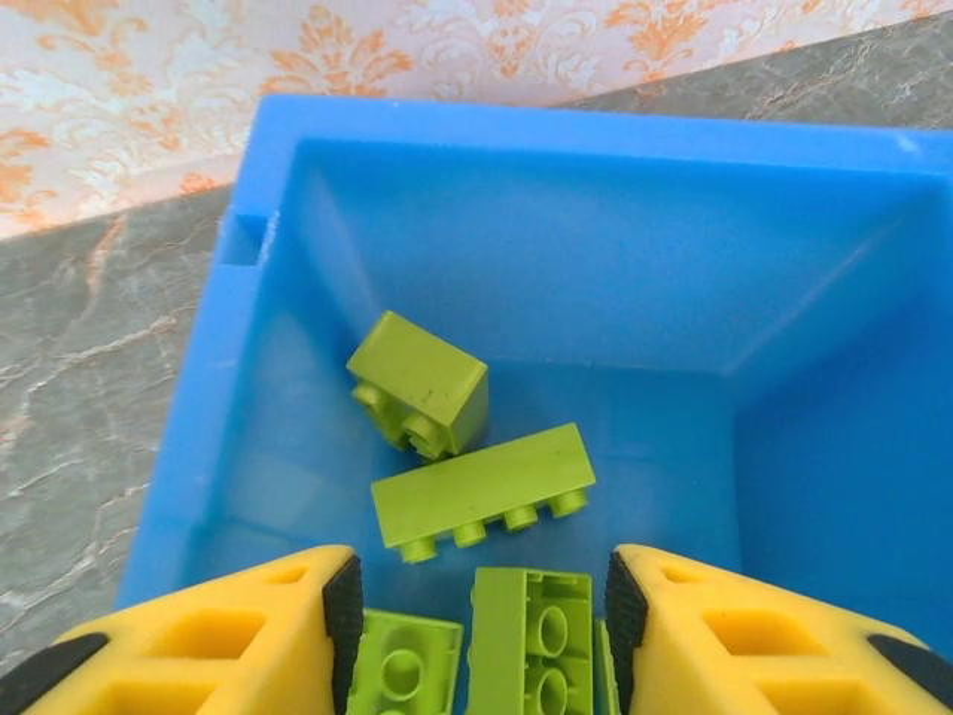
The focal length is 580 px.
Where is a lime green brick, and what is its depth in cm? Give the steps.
Pixel: (441, 499)
Edges: (380, 526), (588, 462)
Size in pixels = √((588 − 380)² + (526 − 462)²) = 218 px
Real size ≈ 6.3 cm
Depth = focal length × real size ÷ size in pixels = 580 × 6.3 ÷ 218 = 16.8 cm
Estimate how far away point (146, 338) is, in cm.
22.5
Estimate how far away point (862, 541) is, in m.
0.138
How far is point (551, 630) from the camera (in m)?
0.160
